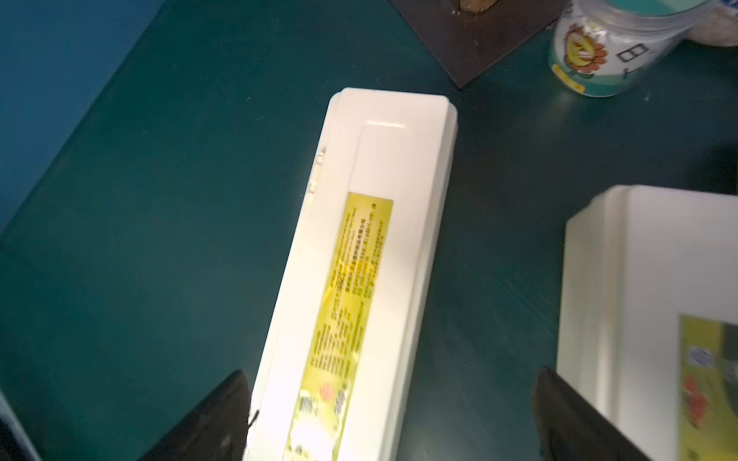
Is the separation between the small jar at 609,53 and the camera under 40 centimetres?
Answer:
Yes.
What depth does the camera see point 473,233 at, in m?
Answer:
It's roughly 0.257 metres from the lens.
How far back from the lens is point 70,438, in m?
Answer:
The depth is 0.321 metres.
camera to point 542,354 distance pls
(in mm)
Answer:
It's 228 millimetres away.
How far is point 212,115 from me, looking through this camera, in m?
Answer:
0.354 metres from the camera.
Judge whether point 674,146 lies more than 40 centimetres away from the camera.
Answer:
No.
